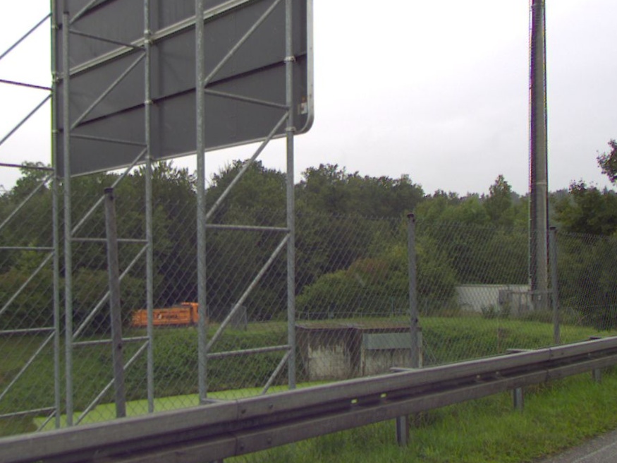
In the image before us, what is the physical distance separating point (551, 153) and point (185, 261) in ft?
126

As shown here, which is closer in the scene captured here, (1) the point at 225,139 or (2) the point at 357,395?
(1) the point at 225,139

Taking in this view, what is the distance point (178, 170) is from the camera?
78195 mm

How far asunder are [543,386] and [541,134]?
64652 millimetres

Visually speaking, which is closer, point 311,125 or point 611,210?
point 311,125

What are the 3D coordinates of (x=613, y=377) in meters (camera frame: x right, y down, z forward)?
(3.46, 1.62, 8.58)

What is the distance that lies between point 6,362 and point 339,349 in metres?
21.9

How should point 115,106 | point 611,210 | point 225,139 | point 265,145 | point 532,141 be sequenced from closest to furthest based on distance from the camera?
1. point 265,145
2. point 225,139
3. point 115,106
4. point 611,210
5. point 532,141

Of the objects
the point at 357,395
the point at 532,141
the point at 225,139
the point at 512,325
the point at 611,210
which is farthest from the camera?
the point at 532,141

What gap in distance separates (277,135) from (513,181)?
7848 centimetres

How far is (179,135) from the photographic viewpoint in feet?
23.6

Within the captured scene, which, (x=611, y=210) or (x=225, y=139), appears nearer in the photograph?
(x=225, y=139)

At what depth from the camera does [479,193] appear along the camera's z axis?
269ft

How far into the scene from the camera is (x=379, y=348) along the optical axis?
47840mm

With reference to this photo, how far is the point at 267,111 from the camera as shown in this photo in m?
6.39

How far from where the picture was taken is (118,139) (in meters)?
7.99

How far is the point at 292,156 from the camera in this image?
6.03m

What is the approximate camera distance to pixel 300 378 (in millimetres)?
46836

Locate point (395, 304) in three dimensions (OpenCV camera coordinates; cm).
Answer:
(703, 586, 5969)

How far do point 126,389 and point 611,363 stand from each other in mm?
35609

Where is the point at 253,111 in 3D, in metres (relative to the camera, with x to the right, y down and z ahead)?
(-0.52, -1.06, 6.48)

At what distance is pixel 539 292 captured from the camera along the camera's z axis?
68.4 metres

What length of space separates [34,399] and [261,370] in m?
15.1
